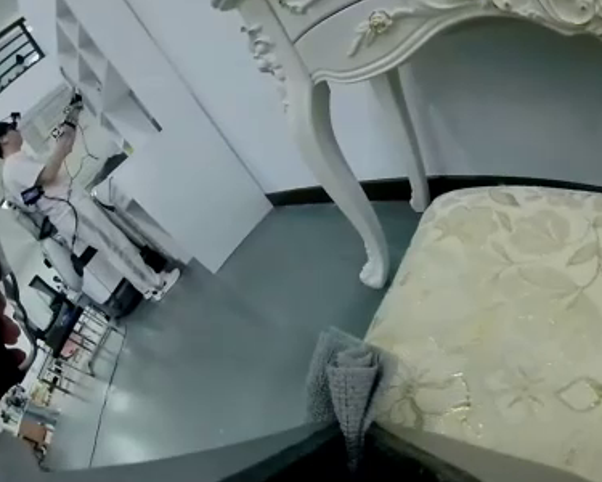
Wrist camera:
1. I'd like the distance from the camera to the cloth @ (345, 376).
roughly 88 millimetres
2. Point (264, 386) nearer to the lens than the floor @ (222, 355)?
yes
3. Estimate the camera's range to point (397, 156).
roughly 879 millimetres
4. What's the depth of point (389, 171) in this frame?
roughly 945 millimetres
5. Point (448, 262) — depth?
roughly 133 millimetres
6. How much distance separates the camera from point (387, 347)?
roughly 118 millimetres
